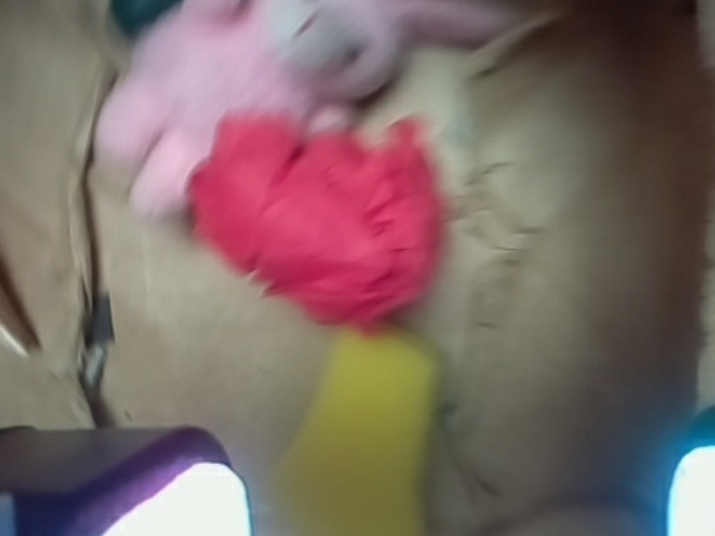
Input: What's the grasp width for the red cloth at (331,219)?
Output: 0.049 m
Input: Range to the red cloth at (331,219)?
Output: 0.107 m
Input: If you stretched a string from the red cloth at (331,219) straight to the bunny at (301,42), how long would it be?
Output: 0.042 m
